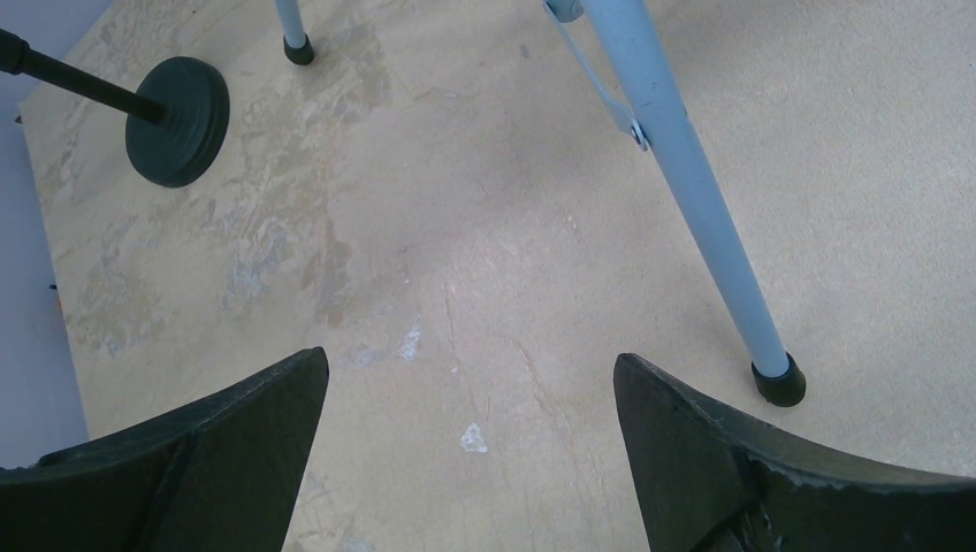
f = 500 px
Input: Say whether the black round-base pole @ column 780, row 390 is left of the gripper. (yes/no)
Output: No
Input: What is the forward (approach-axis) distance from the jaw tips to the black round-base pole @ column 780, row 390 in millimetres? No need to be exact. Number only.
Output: 26
